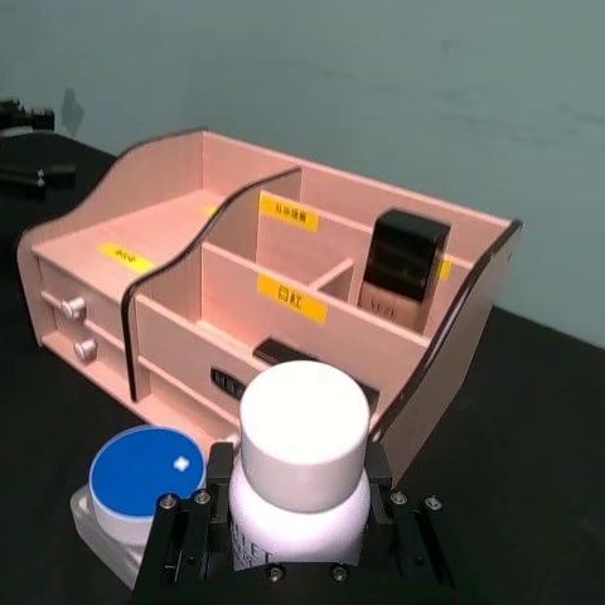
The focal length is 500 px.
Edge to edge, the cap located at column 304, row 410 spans 3 centimeters.
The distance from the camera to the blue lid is 24 centimeters.
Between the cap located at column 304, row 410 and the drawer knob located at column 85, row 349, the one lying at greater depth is the drawer knob.
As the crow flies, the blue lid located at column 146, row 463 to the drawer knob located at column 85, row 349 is 14 centimeters.
